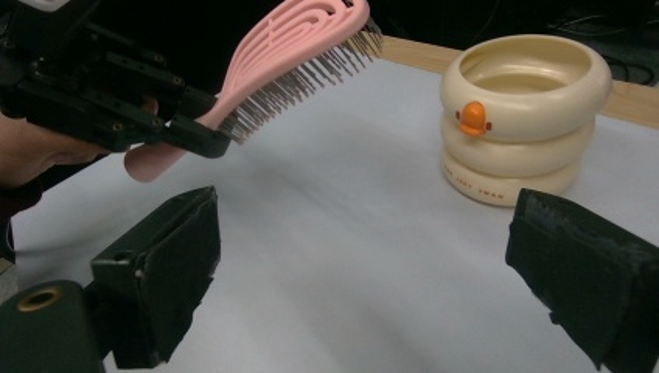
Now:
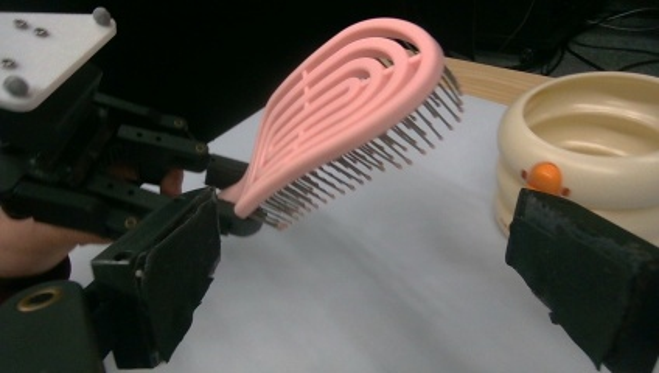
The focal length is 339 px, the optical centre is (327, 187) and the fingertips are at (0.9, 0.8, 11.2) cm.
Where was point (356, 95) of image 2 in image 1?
[307, 32]
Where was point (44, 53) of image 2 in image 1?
out of view
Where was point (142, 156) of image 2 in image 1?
[126, 81]
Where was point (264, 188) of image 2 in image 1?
[232, 98]
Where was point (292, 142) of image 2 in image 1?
[257, 68]
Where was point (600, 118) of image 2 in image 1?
[525, 77]
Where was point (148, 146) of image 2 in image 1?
[132, 73]
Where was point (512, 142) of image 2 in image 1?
[449, 90]
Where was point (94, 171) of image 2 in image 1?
[86, 83]
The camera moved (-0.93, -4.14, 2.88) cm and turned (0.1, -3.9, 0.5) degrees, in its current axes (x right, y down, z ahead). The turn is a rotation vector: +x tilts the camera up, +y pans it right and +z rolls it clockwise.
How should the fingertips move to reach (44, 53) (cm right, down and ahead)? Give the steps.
Same point in image 1: out of view, so can't triangulate
Estimated depth ≈ 13.5 cm
Right of the camera = (x − centre x) × depth / focal length = (44 − 327) × 13.5 / 339 = -11.3 cm
Down from the camera = (y − centre y) × depth / focal length = (53 − 187) × 13.5 / 339 = -5.3 cm
Offset = (right, down, depth) − fingertips = (-11.3, -5.3, 13.5) − (0.9, 0.8, 11.2) = (-12.2, -6.1, 2.3) cm
Between the fingers? no
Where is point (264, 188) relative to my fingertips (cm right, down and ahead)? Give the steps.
Same point in image 1: (232, 98)
Lens distortion: small
Corrected for the turn = (232, 98) rotated by (-0.1, 3.9, -0.5) degrees = (256, 101)
Parallax in y = 101 − 188 = -87 px
Pixels from centre = 101 − 187 = -86 px
Depth = (focal length × move down − pixels from centre × move ahead) / parallax = (339 × (-4.14) − (-86) × 2.88) / (-87) = (-1403.46 − (-247.68)) / (-87) = -1155.78 / (-87) = 13.3 cm
Right of the camera = (x − centre x) × depth / focal length = (264 − 327) × 13.3 / 339 = -2.5 cm
Down from the camera = (y − centre y) × depth / focal length = (188 − 187) × 13.3 / 339 = 0.0 cm
Offset = (right, down, depth) − fingertips = (-2.5, 0.0, 13.3) − (0.9, 0.8, 11.2) = (-3.4, -0.8, 2.1) cm
Between the fingers? no
